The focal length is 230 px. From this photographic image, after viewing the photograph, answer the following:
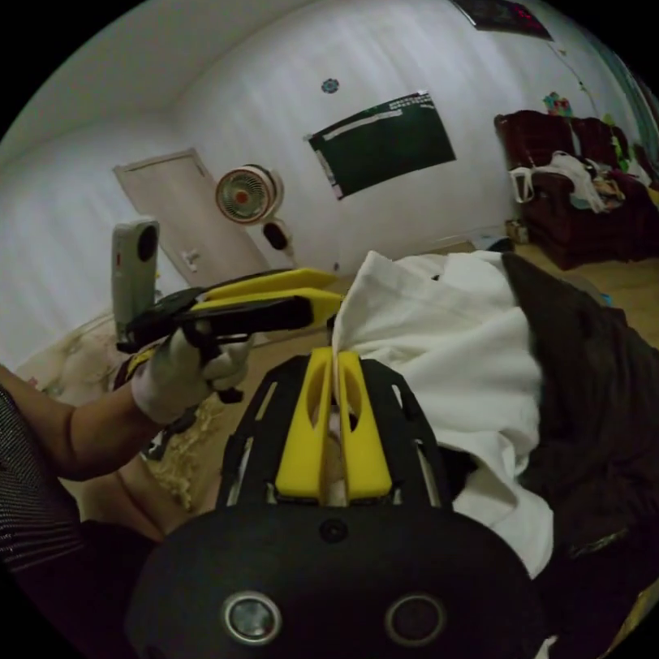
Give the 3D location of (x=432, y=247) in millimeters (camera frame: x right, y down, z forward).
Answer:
(1289, -1061, 2618)

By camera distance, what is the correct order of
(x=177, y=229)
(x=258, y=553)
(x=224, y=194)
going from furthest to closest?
(x=177, y=229), (x=224, y=194), (x=258, y=553)

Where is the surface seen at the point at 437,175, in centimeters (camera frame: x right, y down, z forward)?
(116.1, -174.7, 205.1)

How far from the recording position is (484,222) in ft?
7.098

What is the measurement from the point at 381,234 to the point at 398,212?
371mm

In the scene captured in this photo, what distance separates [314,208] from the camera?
271.8 cm

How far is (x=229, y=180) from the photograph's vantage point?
47.34 inches

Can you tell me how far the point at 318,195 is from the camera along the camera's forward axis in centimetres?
259.2

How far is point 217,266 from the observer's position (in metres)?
2.642

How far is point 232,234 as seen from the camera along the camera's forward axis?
2.912 m

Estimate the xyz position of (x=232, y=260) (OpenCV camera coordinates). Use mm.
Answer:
(-1298, -936, 2854)

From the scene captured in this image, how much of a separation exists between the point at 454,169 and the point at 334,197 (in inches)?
56.27

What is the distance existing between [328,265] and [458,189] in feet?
6.426

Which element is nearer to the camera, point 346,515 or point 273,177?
point 346,515

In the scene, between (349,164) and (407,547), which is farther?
(349,164)

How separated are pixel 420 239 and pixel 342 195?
1094 mm

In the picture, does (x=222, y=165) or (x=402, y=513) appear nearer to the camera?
(x=402, y=513)

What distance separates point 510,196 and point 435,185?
902mm

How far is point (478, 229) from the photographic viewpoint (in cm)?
224.5

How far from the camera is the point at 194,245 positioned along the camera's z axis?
7.792 ft

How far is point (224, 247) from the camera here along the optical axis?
9.086 ft

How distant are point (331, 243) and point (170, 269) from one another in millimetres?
2000

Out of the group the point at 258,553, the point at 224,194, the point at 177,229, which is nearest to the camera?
the point at 258,553
